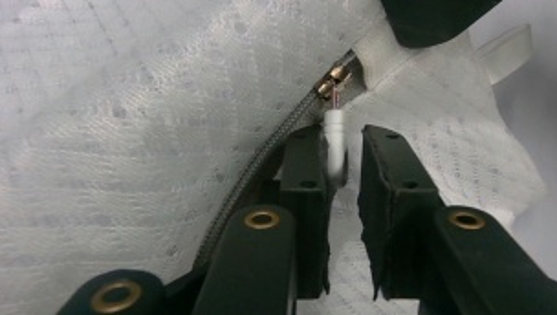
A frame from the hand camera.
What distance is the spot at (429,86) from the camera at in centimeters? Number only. 14.6
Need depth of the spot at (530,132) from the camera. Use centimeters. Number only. 17.0
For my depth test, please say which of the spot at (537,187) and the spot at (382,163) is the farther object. spot at (537,187)
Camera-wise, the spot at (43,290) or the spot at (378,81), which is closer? spot at (43,290)
